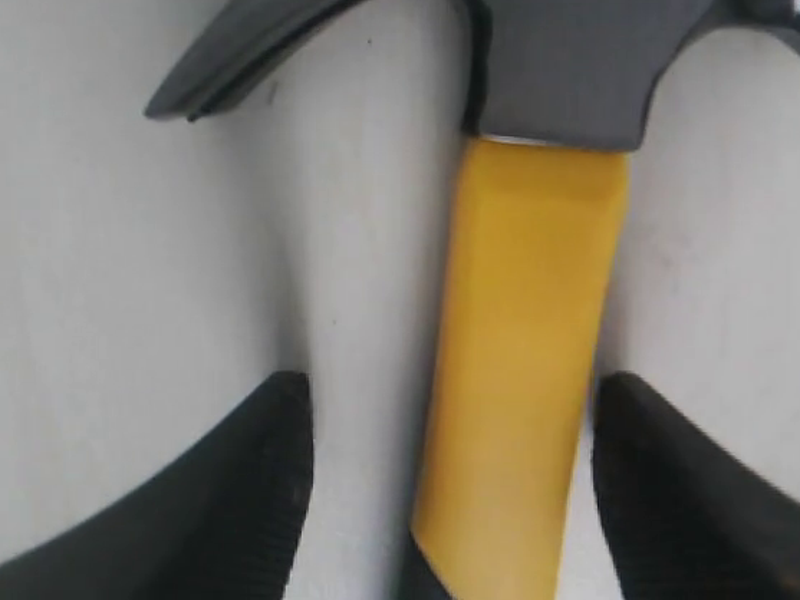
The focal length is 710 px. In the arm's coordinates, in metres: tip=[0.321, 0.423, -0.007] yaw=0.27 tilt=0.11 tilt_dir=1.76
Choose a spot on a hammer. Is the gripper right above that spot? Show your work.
Hammer: pixel (579, 3)
Going straight down, the gripper lands at: (461, 425)
Error right in the image: about 0.014 m
Error up in the image: about 0.068 m
Image right, in the arm's axes = (cos(yaw), sin(yaw)) = (cos(0.27), sin(0.27)) = (0.964, 0.267)
Image up, in the arm's axes = (-sin(yaw), cos(yaw)) = (-0.267, 0.964)
Move = error right * image right + error up * image up = 0.014 * (0.964, 0.267) + 0.068 * (-0.267, 0.964) = (-0.005, 0.069) m
Goal = tip + move = (0.321, 0.423) + (-0.005, 0.069) = (0.316, 0.492) m
Distance to move = sqrt((-0.005)^2 + 0.069^2) = 0.069 m
Lined up (within 0.02 m)? 0.069 >= 0.02, so no
